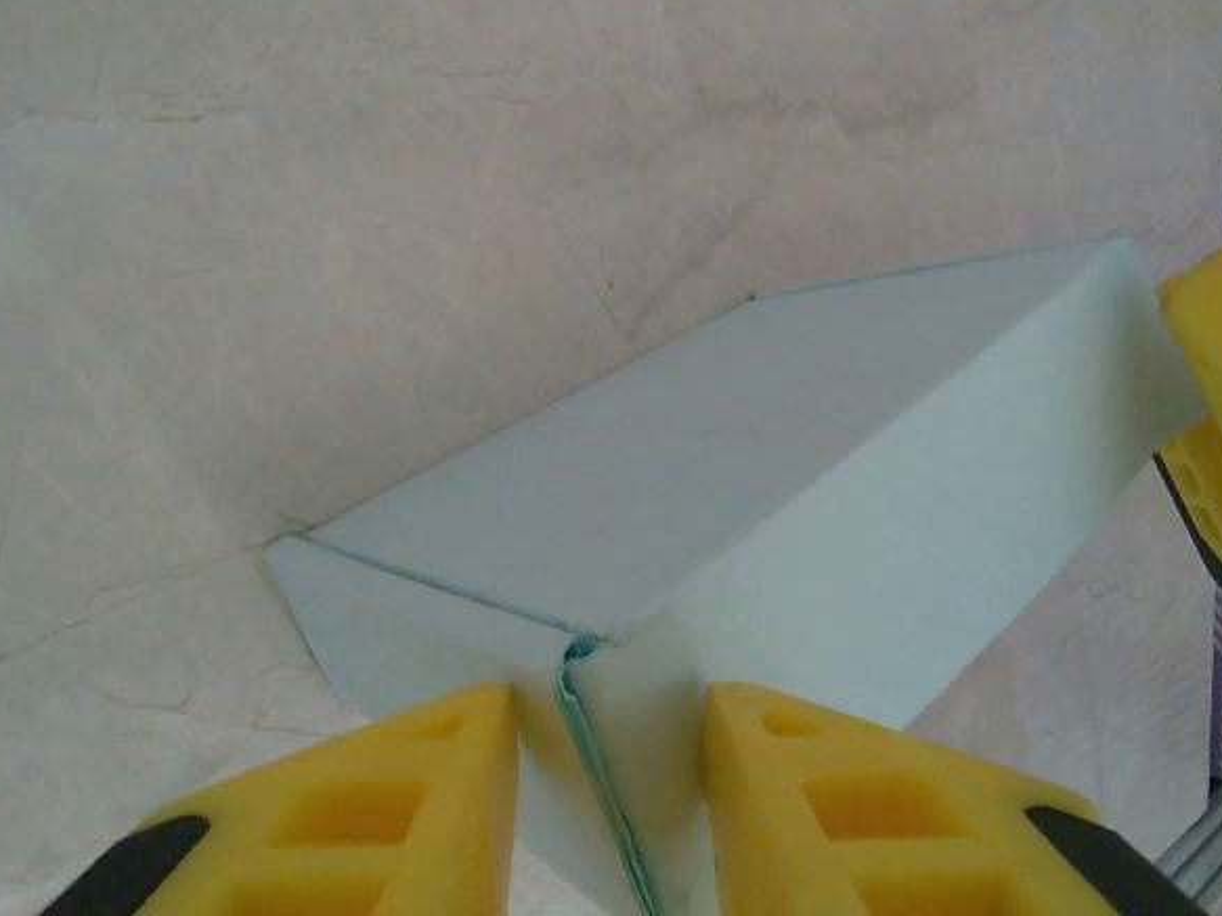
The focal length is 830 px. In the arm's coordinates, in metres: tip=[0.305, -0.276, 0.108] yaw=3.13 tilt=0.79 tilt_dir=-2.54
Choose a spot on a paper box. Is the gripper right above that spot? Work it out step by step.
Paper box: at (820, 495)
Going straight down, the gripper lands at: (609, 727)
Offset right in the image ~ 0.030 m
Offset up in the image ~ 0.023 m
Image right, in the arm's axes = (cos(yaw), sin(yaw)) = (cos(3.13), sin(3.13)) = (-1.000, 0.012)
Image up, in the arm's axes = (-sin(yaw), cos(yaw)) = (-0.012, -1.000)
Move = offset right * image right + offset up * image up = 0.030 * (-1.000, 0.012) + 0.023 * (-0.012, -1.000) = (-0.030, -0.023) m
Goal = tip + move = (0.305, -0.276) + (-0.030, -0.023) = (0.275, -0.299) m
Distance to move = sqrt((-0.030)**2 + (-0.023)**2) = 0.038 m
Lined up (within 0.02 m)? 0.038 >= 0.02, so no
